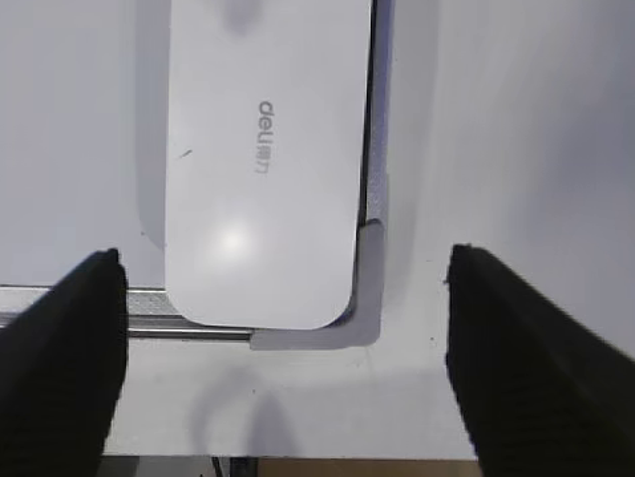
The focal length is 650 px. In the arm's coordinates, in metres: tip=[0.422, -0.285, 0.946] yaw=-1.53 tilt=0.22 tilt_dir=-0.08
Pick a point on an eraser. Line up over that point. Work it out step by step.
Eraser: at (267, 118)
Going straight down, the gripper lands at: (272, 180)
Gap right in the picture ≈ -0.001 m
Gap up in the picture ≈ 0.019 m
Picture right, in the arm's axes = (cos(yaw), sin(yaw)) = (cos(-1.53), sin(-1.53)) = (0.041, -0.999)
Picture up, in the arm's axes = (-sin(yaw), cos(yaw)) = (0.999, 0.041)
Move = gap right · picture right + gap up · picture up = -0.001 · (0.041, -0.999) + 0.019 · (0.999, 0.041) = (0.019, 0.002) m
Target = tip + move = (0.422, -0.285) + (0.019, 0.002) = (0.441, -0.283) m
Length of the move = √(0.019² + 0.002²) = 0.019 m
Lined up to begin with (within 0.02 m)? 0.019 < 0.02, so yes
